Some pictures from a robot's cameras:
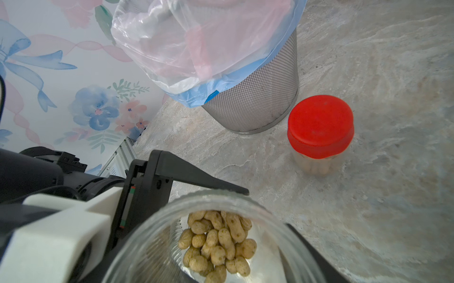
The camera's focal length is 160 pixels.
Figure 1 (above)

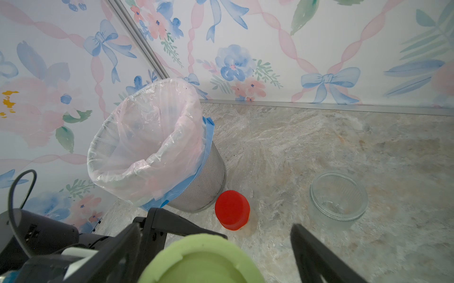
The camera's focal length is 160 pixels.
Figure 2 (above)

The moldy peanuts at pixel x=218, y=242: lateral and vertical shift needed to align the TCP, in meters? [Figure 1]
Just 0.000 m to the right and 0.003 m down.

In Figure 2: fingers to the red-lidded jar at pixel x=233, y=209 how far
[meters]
About 0.241 m straight-line.

